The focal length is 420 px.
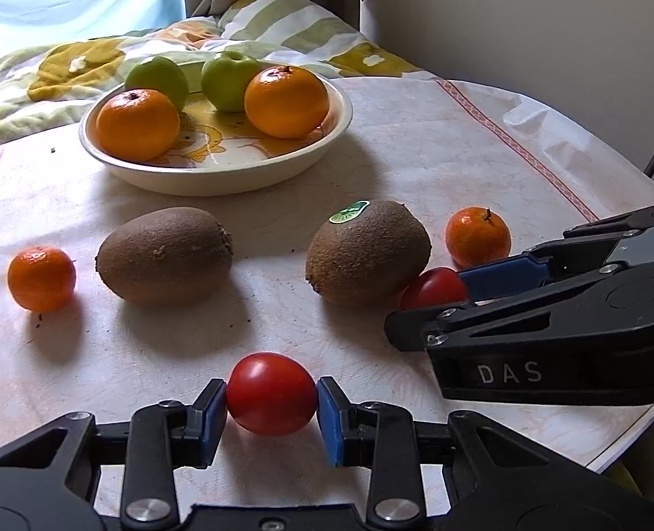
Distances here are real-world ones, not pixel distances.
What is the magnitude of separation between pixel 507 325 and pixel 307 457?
9.3 cm

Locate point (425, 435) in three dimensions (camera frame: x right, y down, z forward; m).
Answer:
(0.024, 0.040, 0.093)

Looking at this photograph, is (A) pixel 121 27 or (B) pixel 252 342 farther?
(A) pixel 121 27

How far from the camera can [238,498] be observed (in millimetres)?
138

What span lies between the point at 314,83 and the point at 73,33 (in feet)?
4.61

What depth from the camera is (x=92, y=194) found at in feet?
0.83

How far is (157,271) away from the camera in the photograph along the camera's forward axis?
176 millimetres

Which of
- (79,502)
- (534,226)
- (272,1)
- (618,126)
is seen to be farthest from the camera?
(272,1)

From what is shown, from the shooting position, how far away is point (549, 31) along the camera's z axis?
736 millimetres

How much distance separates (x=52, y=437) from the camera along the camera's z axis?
7.5cm

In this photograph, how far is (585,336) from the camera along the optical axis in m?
0.08

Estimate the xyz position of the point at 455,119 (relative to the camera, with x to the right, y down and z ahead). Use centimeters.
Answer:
(12.9, -14.3, 38.5)

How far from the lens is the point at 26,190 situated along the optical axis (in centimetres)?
25.4

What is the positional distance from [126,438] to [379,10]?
150.7 centimetres

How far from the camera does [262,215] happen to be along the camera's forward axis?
0.828 feet

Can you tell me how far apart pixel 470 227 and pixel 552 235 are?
0.327 feet

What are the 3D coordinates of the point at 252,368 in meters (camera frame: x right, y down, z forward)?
(-0.025, 0.035, 0.137)

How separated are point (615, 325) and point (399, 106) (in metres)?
0.35

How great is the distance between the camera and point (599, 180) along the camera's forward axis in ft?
1.01

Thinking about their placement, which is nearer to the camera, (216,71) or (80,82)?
(216,71)

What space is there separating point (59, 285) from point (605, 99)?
93.4 centimetres

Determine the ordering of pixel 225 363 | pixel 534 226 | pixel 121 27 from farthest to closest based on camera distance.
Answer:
pixel 121 27, pixel 534 226, pixel 225 363

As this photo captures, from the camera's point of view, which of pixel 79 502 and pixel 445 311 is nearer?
pixel 79 502
